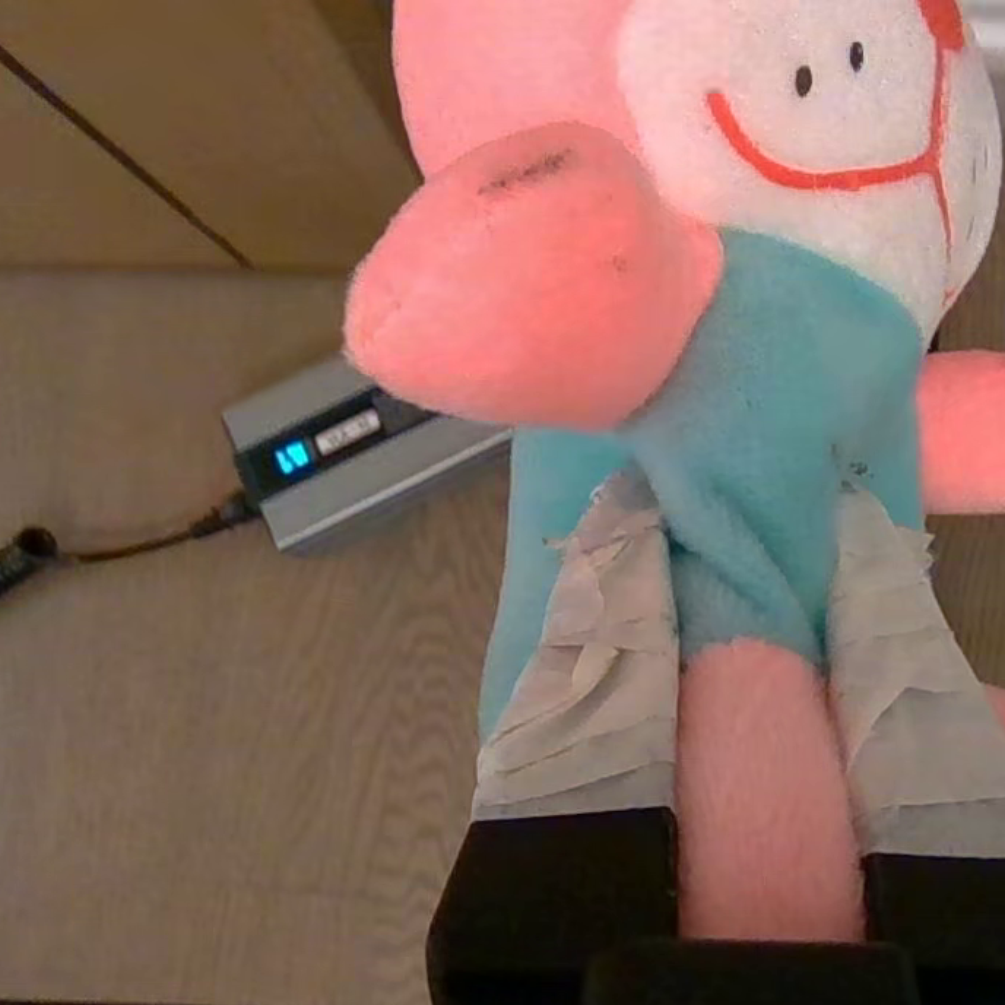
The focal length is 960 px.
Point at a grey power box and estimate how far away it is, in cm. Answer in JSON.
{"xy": [346, 450], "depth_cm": 61.4}
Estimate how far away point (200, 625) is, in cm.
65.8
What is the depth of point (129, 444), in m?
0.677
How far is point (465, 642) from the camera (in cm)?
64.4
